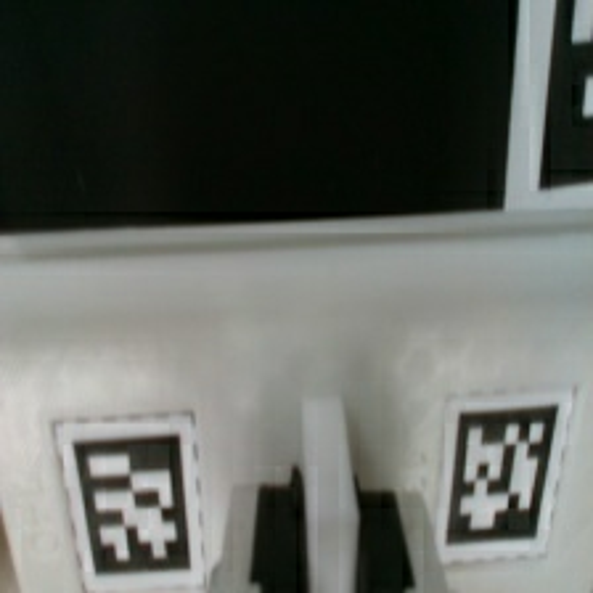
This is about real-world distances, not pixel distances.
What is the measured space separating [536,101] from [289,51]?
74mm

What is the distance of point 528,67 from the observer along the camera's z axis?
12.2 centimetres

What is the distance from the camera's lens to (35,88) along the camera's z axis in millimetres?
112

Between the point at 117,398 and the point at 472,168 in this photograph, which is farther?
the point at 472,168

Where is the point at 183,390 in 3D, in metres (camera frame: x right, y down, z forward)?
(-0.030, 0.014, 0.107)

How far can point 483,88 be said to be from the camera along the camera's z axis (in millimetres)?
122

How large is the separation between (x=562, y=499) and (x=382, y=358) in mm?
61

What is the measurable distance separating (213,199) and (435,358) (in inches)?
2.64

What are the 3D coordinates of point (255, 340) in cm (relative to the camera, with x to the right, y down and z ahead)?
(-1.1, 0.7, 10.5)

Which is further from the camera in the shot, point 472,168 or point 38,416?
point 472,168

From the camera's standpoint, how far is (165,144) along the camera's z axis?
11.8cm

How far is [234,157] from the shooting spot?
12.1cm

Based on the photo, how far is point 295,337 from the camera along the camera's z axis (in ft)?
0.346

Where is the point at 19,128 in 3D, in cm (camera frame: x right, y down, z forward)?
(-7.6, -2.5, 11.4)

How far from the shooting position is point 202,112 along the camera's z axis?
11.7 cm

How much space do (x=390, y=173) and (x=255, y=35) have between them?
0.045m

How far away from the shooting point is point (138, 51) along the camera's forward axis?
0.368 ft

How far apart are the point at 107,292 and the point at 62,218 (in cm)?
3.2

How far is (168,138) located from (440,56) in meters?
0.078

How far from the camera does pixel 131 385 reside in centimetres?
10.6
